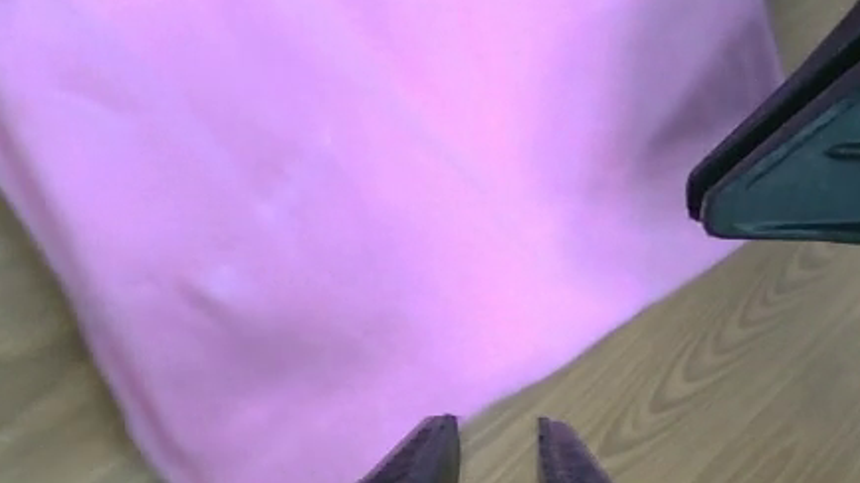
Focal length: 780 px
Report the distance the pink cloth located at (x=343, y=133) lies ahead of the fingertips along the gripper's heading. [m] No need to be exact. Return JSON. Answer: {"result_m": 0.10}
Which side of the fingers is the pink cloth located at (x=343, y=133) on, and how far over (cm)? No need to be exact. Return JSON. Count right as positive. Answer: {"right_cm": -4}
